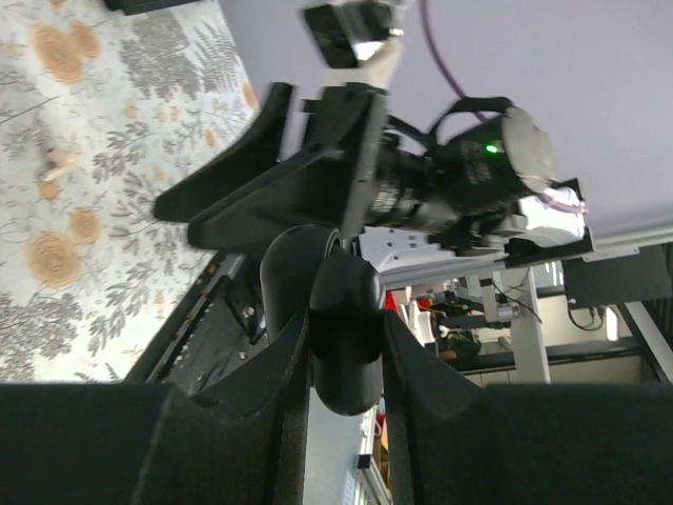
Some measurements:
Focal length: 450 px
Operator: Find the distance between the spot at pixel 198,82 and the camera. Round it.
Robot: 58 centimeters
Operator: How far is the spot at pixel 11,85 located from the spot at pixel 358,167? Round it.
Robot: 27 centimeters
Operator: Tell me how far it is between the spot at pixel 1,273 and the spot at pixel 525,128. Round it.
Robot: 34 centimeters
Operator: How far does the spot at pixel 513,229 lie from the point of view of this shot? Round it.
Robot: 37 centimeters
Operator: Range to the spot at pixel 11,85? Round it.
Robot: 33 centimeters
Operator: Please report the distance between the lens and the spot at pixel 497,43. Round it.
Robot: 71 centimeters
Operator: Straight-line distance, the spot at pixel 198,82 to the spot at pixel 497,43? Round it.
Robot: 47 centimeters
